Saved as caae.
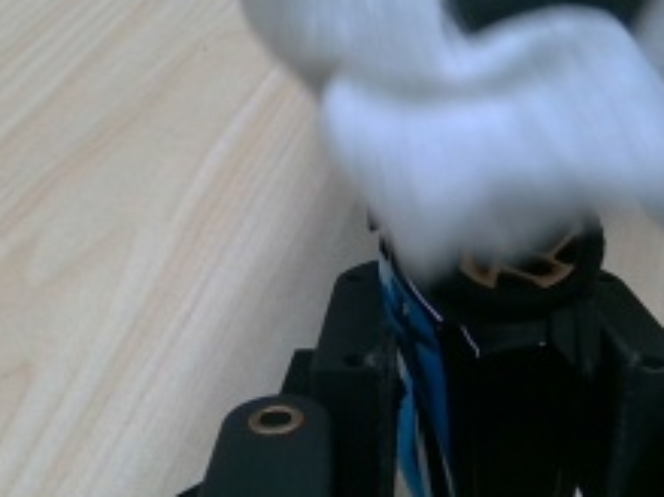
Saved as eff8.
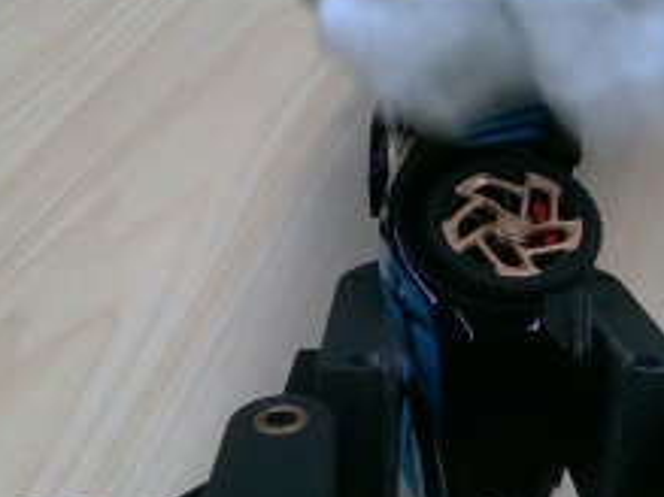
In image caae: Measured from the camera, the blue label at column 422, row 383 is 8.1 centimetres away.
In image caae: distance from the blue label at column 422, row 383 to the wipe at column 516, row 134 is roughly 3.6 centimetres
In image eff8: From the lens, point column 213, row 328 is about 15.4 centimetres away.
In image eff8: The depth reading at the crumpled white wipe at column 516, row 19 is 7.7 centimetres.
